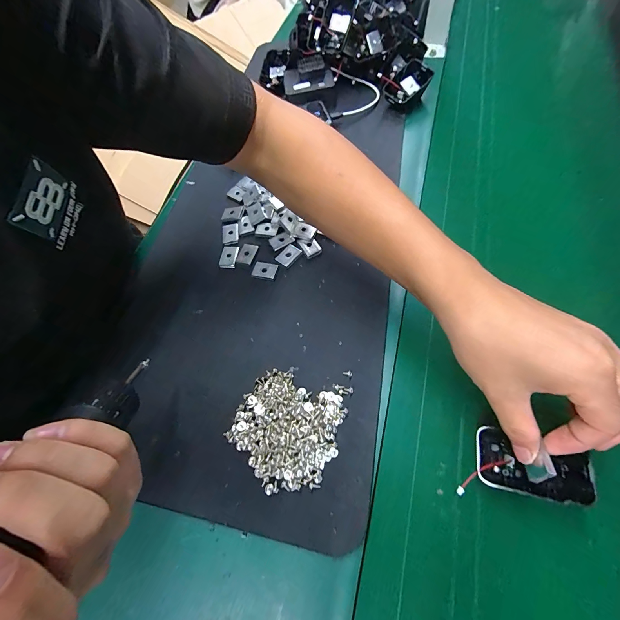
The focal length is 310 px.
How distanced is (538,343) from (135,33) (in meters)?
0.30

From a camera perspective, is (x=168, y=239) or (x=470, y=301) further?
(x=168, y=239)

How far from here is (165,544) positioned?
0.25m

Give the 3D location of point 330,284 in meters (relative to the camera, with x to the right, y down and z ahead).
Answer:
(0.022, -0.028, 0.340)

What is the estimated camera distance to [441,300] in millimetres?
206

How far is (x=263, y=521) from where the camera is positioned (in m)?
0.24

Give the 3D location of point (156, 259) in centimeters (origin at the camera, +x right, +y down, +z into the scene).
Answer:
(-19.7, -6.5, 39.4)

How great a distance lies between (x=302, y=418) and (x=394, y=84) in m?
0.49

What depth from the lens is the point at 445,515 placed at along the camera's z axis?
24.2 cm

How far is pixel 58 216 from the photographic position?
0.21 meters

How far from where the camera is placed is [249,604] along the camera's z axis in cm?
22.5

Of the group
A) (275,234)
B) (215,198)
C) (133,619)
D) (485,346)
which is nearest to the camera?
(485,346)

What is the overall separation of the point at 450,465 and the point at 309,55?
1.916ft

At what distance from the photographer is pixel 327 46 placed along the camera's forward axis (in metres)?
0.47

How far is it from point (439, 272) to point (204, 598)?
11.51 inches

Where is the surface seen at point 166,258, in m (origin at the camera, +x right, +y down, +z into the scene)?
(-0.182, -0.066, 0.392)

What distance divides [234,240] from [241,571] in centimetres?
32.4

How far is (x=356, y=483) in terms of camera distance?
0.24m

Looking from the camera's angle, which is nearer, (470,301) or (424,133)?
(470,301)

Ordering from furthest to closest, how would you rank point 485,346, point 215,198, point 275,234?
point 215,198, point 275,234, point 485,346

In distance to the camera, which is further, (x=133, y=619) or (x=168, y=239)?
(x=168, y=239)

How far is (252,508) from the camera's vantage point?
0.25 metres

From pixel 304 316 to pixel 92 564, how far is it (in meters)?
0.24
